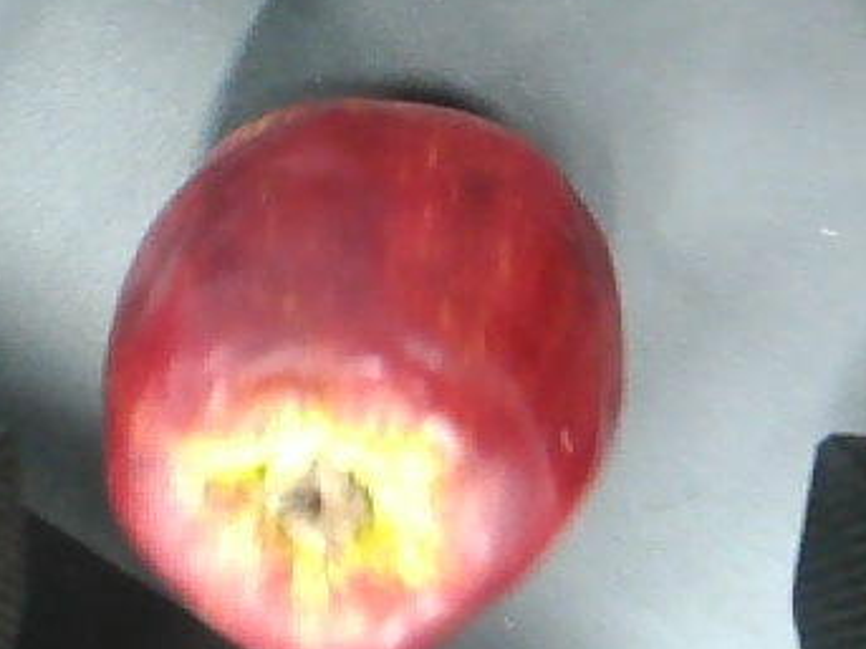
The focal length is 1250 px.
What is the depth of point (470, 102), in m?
0.213
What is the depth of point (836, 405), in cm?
22.7
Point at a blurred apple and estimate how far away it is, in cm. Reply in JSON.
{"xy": [367, 377], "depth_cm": 15.5}
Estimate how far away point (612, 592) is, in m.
0.241
